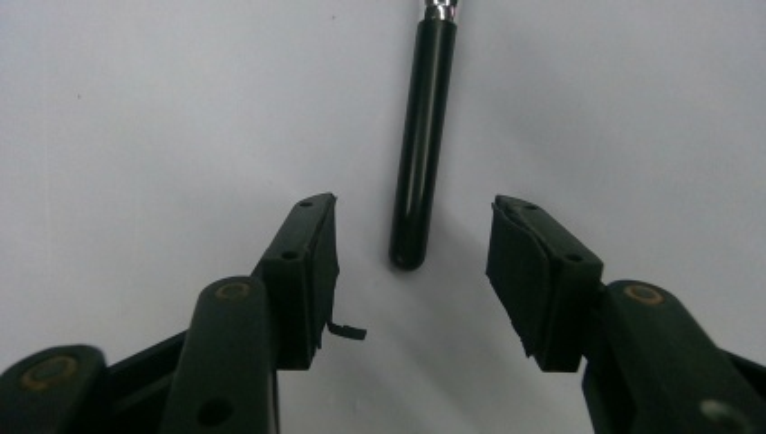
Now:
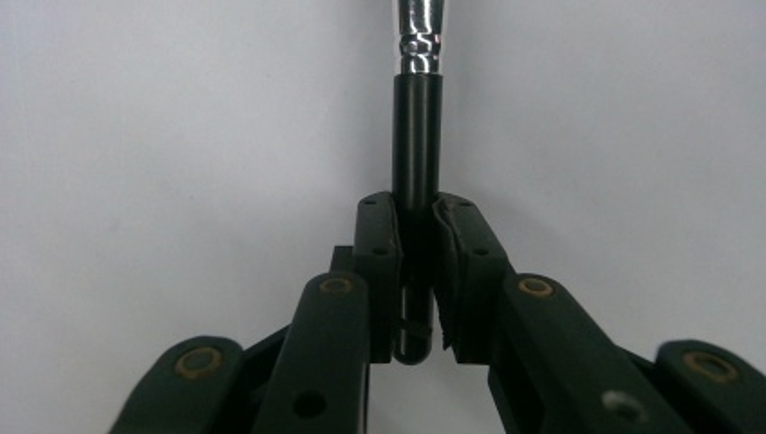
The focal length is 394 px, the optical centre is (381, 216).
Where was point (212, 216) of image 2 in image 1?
hidden
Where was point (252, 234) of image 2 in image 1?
hidden
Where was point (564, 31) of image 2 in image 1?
[549, 153]
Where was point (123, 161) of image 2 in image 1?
[135, 255]
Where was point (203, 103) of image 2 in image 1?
[210, 206]
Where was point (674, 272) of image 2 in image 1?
hidden
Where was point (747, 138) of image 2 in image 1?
[720, 259]
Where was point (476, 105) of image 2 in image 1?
[464, 218]
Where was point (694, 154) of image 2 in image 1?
[671, 271]
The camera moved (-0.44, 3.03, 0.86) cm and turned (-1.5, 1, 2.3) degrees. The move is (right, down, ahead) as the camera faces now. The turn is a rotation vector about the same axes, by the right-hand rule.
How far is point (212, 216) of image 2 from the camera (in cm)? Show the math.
Same point in image 1: hidden, so can't triangulate
Estimated depth ≈ 12.5 cm
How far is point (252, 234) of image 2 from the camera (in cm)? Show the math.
Same point in image 1: hidden, so can't triangulate
Estimated depth ≈ 12.5 cm
